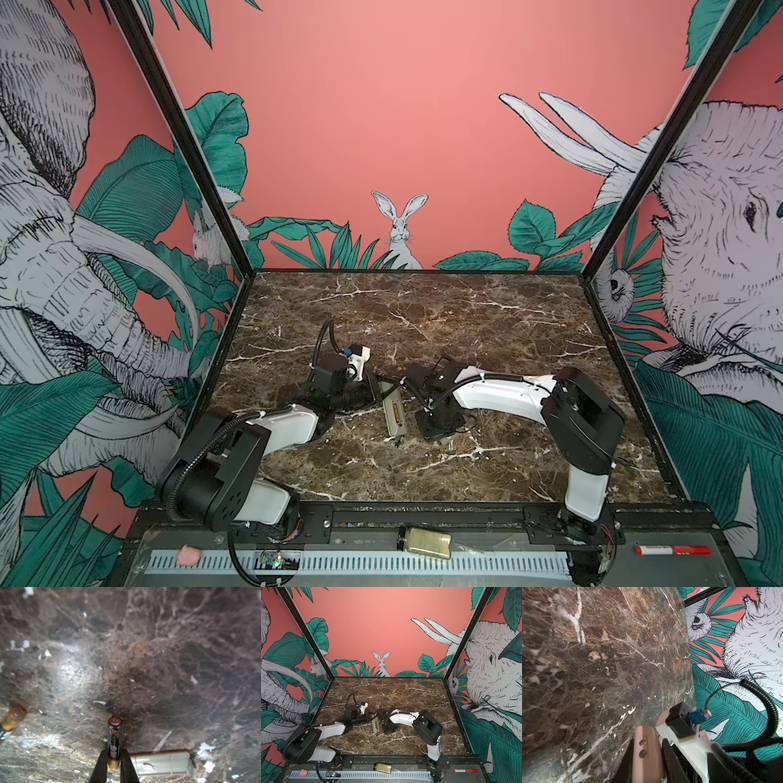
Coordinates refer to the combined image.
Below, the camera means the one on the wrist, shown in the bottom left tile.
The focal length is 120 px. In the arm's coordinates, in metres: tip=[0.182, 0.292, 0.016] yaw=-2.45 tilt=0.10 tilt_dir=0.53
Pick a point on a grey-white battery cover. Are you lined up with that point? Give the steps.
Grey-white battery cover: pixel (162, 763)
Going straight down, the gripper lands at: (111, 756)
Offset right in the picture ≈ 0.043 m
Offset up in the picture ≈ -0.009 m
Picture right, in the arm's axes = (cos(yaw), sin(yaw)) = (cos(-2.45), sin(-2.45)) = (-0.770, -0.638)
Picture up, in the arm's axes = (-sin(yaw), cos(yaw)) = (0.638, -0.770)
Move = offset right × picture right + offset up × picture up = 0.043 × (-0.770, -0.638) + (-0.009) × (0.638, -0.770) = (-0.039, -0.021) m
Target = tip + move = (0.182, 0.292) + (-0.039, -0.021) = (0.143, 0.271) m
Length of the move = √((-0.039)² + (-0.021)²) = 0.044 m
Lined up (within 0.02 m)? 0.044 ≥ 0.02, so no
